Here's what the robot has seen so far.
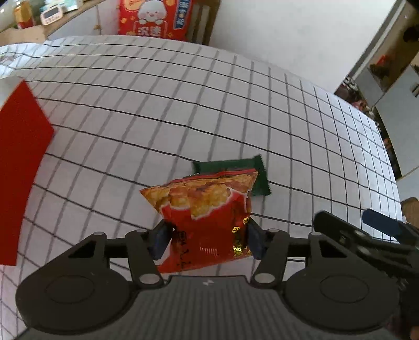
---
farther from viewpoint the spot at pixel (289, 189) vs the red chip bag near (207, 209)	The spot at pixel (289, 189).
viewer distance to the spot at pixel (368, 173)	28.6 centimetres.
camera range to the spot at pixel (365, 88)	174.3 centimetres.
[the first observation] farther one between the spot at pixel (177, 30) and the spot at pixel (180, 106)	The spot at pixel (177, 30).
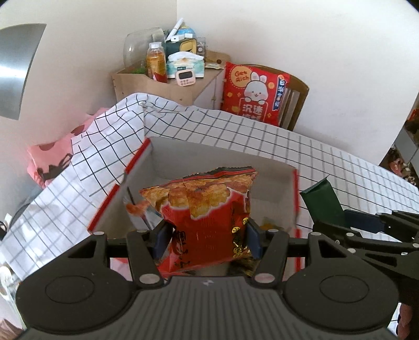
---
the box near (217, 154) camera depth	34.1 centimetres.
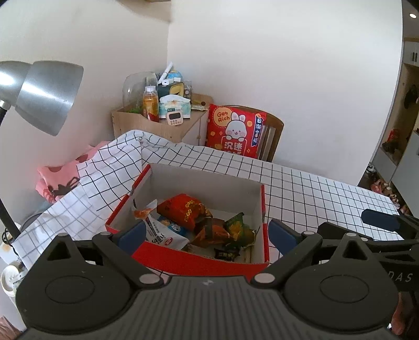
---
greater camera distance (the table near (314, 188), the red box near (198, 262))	The table.
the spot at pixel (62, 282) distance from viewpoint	4.6 centimetres.
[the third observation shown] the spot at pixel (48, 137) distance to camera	47.3 centimetres.
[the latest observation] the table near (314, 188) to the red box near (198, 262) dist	50.7 centimetres.
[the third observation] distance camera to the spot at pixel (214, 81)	115.1 centimetres.
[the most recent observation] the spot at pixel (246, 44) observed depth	97.3 centimetres.
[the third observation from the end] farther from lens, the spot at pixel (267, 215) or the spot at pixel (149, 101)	The spot at pixel (149, 101).
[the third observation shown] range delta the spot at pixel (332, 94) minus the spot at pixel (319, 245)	90.7 centimetres.
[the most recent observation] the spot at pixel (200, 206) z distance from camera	43.0 centimetres.
